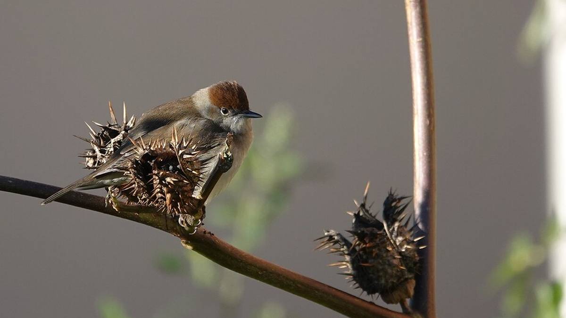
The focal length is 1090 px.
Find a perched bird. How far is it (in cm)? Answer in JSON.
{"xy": [186, 122], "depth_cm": 54.7}
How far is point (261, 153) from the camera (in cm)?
74.4
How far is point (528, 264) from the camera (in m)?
0.50
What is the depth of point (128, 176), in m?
0.32
